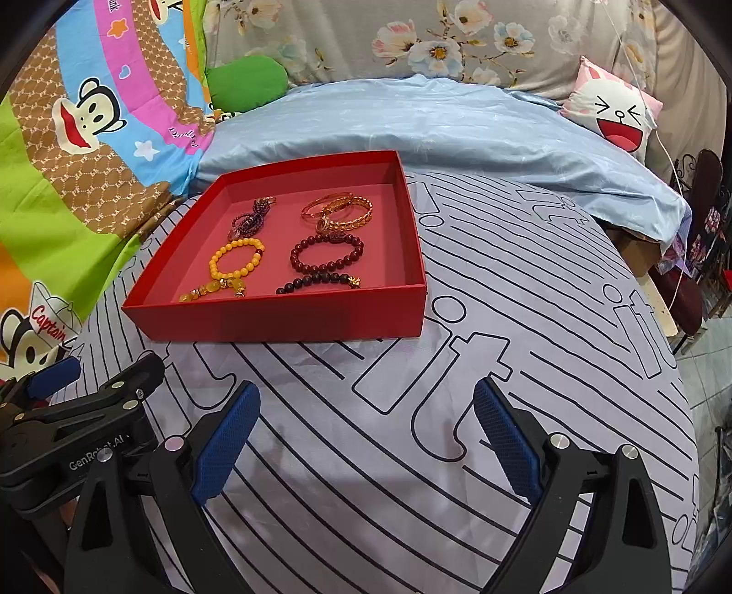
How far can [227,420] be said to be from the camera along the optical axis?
0.262ft

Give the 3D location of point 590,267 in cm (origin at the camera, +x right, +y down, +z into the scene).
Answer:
(22.8, -4.1, 22.1)

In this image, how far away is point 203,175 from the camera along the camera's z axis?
456mm

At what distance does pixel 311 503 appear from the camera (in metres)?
0.129

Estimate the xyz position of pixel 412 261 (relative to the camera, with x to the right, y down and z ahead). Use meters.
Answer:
(0.033, -0.034, 0.202)

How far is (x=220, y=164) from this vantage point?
1.449 feet

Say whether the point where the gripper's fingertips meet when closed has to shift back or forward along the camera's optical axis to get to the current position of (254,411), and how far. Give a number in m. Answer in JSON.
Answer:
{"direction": "back", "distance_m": 0.026}

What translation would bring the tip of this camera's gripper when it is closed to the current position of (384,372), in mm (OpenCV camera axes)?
(10, 5, 49)

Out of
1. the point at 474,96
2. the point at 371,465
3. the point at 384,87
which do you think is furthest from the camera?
the point at 384,87

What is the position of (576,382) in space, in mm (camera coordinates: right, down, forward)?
(146, 52, 153)

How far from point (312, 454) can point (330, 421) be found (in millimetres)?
23

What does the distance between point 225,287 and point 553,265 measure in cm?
31.1

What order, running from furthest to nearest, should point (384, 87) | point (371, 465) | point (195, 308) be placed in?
point (384, 87), point (195, 308), point (371, 465)

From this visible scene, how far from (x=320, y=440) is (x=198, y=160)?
566mm

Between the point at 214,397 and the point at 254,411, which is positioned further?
the point at 214,397

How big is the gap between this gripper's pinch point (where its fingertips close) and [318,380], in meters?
0.060

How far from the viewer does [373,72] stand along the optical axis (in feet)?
2.825

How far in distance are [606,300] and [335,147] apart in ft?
1.457

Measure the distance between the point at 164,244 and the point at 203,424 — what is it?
237 millimetres

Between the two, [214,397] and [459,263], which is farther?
[459,263]

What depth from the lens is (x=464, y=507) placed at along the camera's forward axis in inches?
4.68

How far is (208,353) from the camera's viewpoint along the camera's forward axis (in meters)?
0.197

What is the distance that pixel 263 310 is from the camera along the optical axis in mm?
167

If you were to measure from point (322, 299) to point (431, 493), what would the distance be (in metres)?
0.125

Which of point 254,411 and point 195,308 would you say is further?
point 195,308

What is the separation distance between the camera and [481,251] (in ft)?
0.804

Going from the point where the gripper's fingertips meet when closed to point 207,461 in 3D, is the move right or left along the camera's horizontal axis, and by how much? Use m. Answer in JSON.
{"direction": "left", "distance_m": 0.046}
